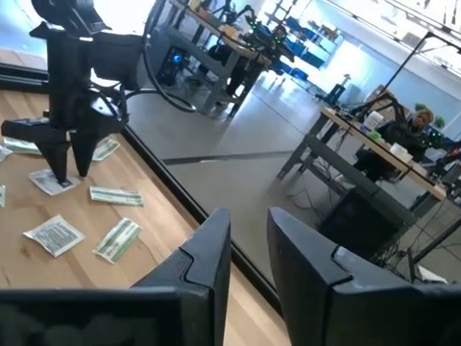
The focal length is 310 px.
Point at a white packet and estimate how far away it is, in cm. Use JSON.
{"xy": [56, 234], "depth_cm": 40.1}
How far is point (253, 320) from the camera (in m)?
0.456
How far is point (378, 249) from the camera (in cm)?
251.4
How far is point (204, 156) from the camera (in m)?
2.809
